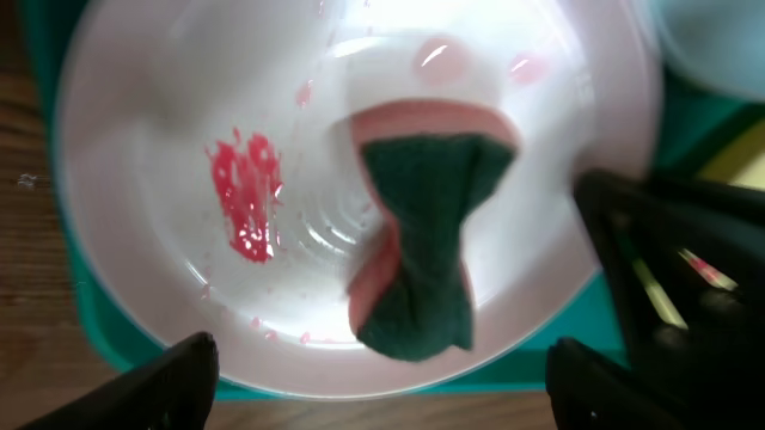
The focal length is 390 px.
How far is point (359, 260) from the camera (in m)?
0.16
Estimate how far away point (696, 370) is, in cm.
11.2
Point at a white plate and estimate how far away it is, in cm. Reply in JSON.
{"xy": [189, 69], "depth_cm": 10.9}
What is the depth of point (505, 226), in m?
0.16
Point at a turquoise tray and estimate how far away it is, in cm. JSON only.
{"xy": [705, 117], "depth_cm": 16.1}
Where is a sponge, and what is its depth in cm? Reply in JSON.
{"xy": [434, 173], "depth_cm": 11.0}
